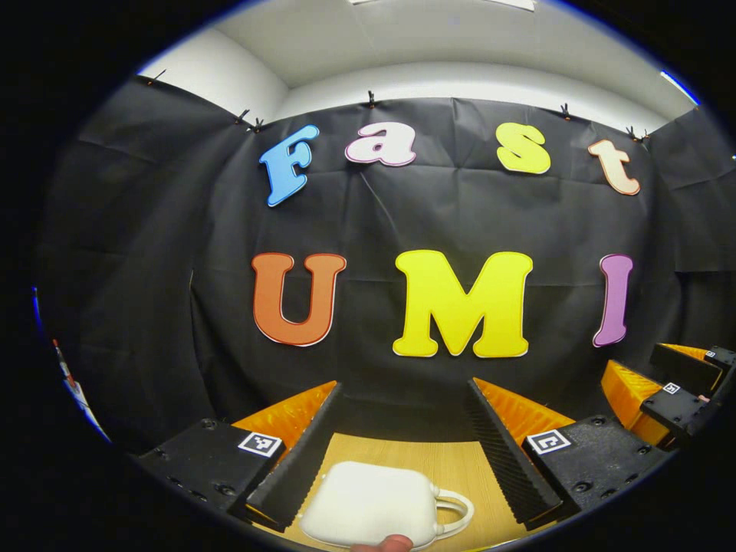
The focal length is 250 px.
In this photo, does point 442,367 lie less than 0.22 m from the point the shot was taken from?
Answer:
no
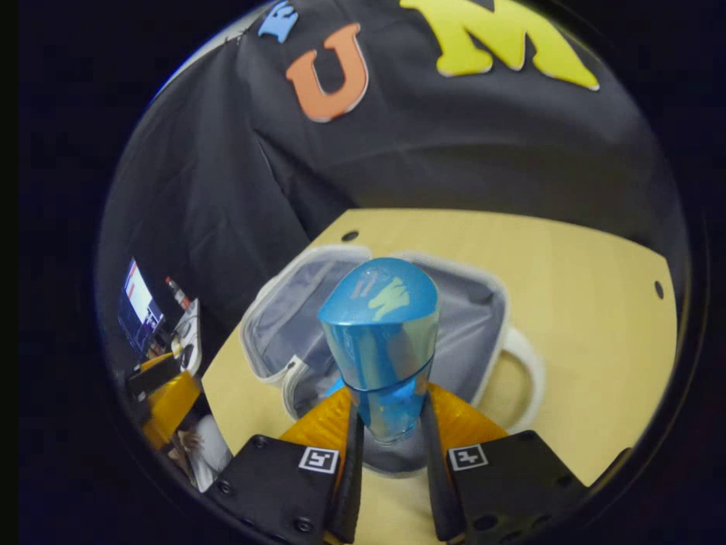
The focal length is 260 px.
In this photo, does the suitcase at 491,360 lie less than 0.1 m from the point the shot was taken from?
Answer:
no
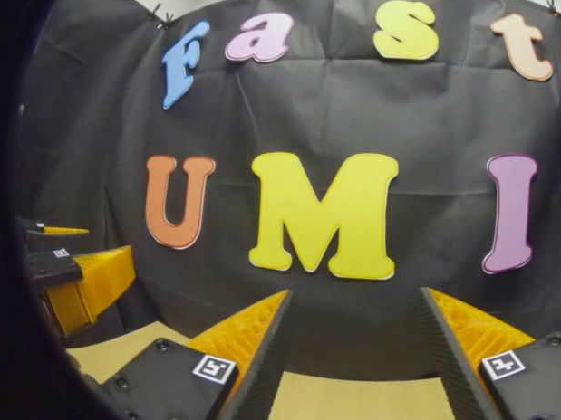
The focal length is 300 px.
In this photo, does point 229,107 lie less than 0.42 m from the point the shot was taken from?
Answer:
no
